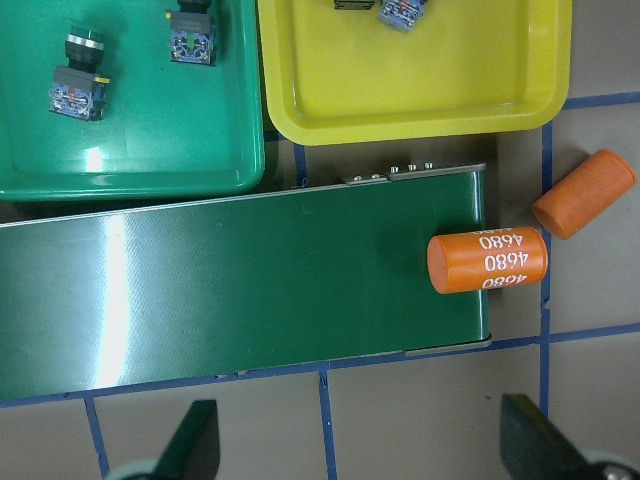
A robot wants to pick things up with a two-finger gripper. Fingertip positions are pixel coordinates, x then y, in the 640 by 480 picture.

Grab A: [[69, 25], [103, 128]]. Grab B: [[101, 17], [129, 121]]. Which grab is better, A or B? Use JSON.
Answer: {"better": "A", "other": "slips"}

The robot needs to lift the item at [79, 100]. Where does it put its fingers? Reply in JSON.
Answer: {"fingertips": [[56, 63], [123, 90]]}

